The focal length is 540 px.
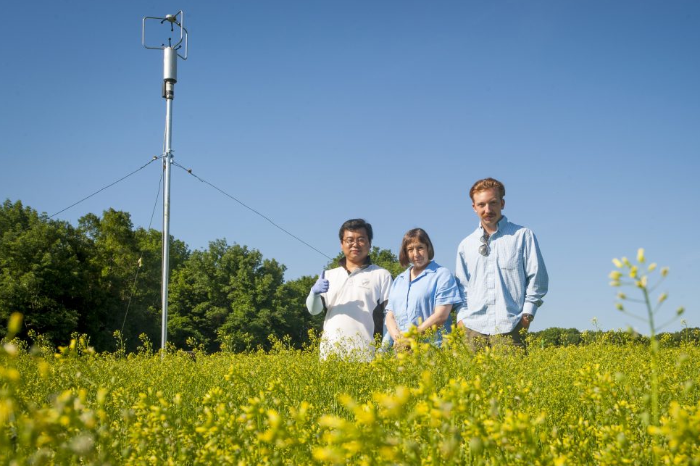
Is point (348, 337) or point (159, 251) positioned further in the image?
point (159, 251)

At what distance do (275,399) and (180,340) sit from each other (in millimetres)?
38763

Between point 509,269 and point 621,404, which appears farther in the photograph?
point 509,269

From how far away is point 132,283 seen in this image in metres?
35.0

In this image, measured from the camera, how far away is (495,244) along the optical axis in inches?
229

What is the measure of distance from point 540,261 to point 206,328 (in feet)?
130

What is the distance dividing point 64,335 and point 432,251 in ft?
91.6

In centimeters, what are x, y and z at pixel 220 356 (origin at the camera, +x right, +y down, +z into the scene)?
(-207, 198, 861)

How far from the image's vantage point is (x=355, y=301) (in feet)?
21.1

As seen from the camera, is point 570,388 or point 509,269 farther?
point 509,269

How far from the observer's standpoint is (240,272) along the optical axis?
43.0 meters

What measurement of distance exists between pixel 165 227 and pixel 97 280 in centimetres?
2357

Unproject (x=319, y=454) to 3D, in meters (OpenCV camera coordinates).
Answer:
(-0.08, 0.55, 1.35)

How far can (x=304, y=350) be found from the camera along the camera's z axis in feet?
26.2

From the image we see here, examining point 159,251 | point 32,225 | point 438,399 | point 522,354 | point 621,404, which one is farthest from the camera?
point 159,251

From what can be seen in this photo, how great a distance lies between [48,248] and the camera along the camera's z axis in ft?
102

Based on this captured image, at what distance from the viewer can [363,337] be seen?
6190 millimetres

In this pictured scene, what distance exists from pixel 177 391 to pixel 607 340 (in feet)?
19.1

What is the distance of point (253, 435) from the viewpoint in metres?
2.46

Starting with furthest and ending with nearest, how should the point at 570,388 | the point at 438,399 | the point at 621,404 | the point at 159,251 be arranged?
1. the point at 159,251
2. the point at 570,388
3. the point at 621,404
4. the point at 438,399

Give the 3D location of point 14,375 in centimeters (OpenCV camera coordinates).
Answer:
(-78, 33, 125)

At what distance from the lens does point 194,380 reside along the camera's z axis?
521cm

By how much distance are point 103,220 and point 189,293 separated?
8.94 meters
